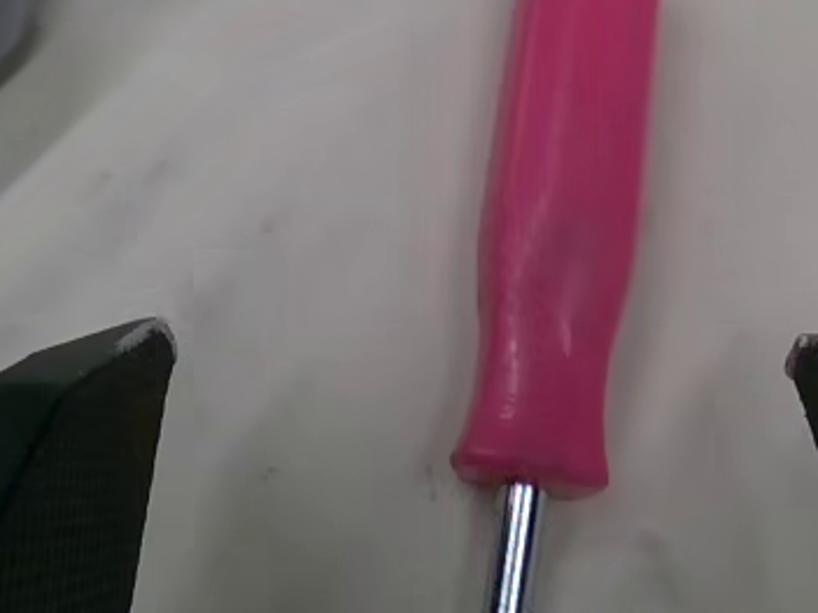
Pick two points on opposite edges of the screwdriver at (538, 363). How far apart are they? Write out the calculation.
Physical size ≈ 1.5 cm
Endpoints: (479, 356), (606, 371)
Size in pixels = √((606 - 479)² + (371 - 356)²) = 128 px
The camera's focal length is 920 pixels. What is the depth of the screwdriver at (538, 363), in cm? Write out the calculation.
Depth = focal length · physical size / size in pixels = 920 · 1.5 / 128 = 10.8 cm
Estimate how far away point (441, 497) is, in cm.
11.5
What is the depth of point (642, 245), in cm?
12.6
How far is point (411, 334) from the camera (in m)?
0.123
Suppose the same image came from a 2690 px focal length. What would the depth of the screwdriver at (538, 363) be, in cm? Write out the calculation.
Depth = focal length · physical size / size in pixels = 2690 · 1.5 / 128 = 31.5 cm
